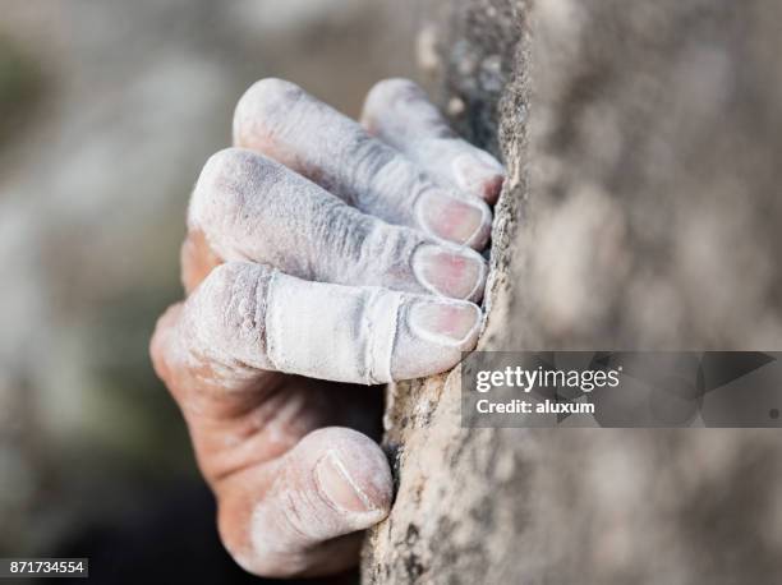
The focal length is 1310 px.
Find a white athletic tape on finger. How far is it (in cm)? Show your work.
Pixel: (331, 330)
Edge pixels: (266, 316), (394, 342)
Size in pixels = sqrt((394 - 266)^2 + (342 - 316)^2) = 131 px
True size: about 2.6 cm
Depth = focal length * true size / size in pixels = 1310 * 2.6 / 131 = 26.0 cm
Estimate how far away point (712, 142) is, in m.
0.209
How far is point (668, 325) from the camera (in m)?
0.212
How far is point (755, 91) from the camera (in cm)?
20.5
